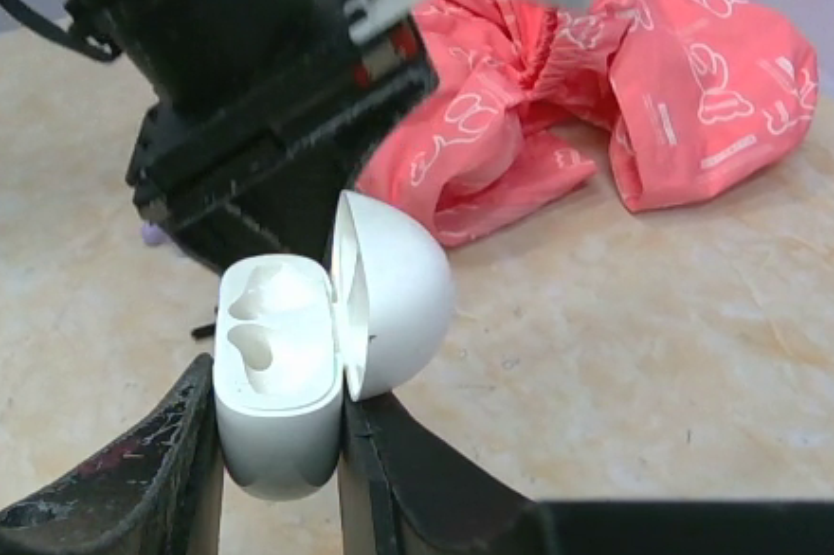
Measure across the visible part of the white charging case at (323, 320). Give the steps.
Real span ≈ 4.6 cm
Opposite edges: (222, 439), (412, 218)
Span in pixels = √((412 − 222)² + (439 − 218)²) = 291 px
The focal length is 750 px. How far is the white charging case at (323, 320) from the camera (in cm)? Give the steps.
Distance = focal length × real span / span in pixels = 750 × 4.6 / 291 = 11.9 cm
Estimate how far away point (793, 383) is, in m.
0.383
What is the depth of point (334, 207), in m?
0.251
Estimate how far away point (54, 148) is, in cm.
53.0
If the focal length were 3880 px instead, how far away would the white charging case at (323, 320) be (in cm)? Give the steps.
Distance = focal length × real span / span in pixels = 3880 × 4.6 / 291 = 61.3 cm
